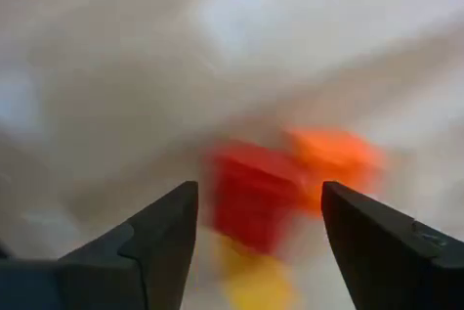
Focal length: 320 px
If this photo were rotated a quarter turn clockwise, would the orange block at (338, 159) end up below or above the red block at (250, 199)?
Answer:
Below.
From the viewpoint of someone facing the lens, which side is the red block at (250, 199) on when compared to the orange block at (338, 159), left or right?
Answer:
Right.
